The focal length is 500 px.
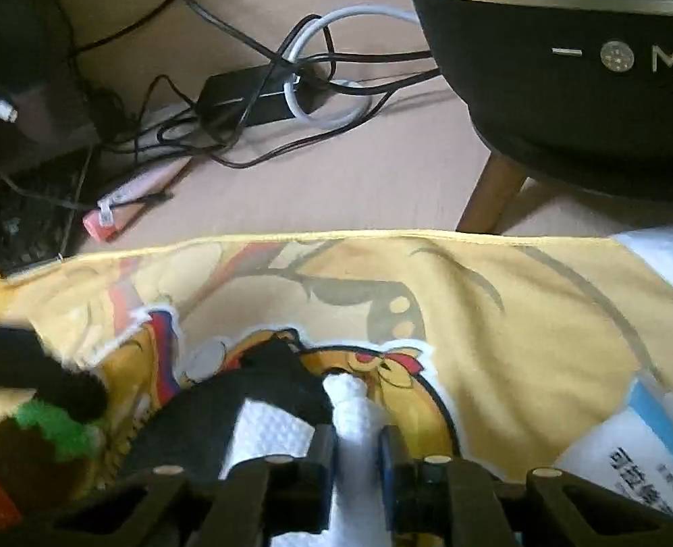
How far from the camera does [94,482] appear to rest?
248 millimetres

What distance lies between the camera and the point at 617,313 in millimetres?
207

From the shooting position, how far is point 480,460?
0.616 ft

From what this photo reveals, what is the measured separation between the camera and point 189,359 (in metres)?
0.28

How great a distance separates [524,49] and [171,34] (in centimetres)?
41.0

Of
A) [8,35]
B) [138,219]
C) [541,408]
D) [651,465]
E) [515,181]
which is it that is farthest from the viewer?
[138,219]

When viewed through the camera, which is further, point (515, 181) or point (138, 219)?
point (138, 219)

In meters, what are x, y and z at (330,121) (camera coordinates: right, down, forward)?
(-0.005, -0.124, 0.399)

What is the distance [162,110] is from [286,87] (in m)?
0.22

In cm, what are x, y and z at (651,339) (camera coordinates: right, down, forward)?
(14.0, 2.7, 19.2)

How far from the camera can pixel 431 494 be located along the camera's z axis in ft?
0.29

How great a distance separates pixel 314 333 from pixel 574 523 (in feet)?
0.68

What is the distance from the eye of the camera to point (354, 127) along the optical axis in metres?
0.40

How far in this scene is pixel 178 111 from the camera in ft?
1.62

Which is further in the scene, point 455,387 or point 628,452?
point 455,387

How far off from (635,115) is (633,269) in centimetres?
9.5

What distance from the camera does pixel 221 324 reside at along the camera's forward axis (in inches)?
11.64

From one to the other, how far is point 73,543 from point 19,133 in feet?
1.51

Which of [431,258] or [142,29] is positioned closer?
[431,258]

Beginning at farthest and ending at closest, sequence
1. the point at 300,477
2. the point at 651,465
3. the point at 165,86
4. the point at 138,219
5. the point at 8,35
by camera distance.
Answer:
the point at 165,86 → the point at 138,219 → the point at 8,35 → the point at 651,465 → the point at 300,477

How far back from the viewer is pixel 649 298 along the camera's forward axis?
204mm

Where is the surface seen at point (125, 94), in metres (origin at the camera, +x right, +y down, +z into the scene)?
(-0.241, -0.208, 0.517)

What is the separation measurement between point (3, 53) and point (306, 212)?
0.31 metres
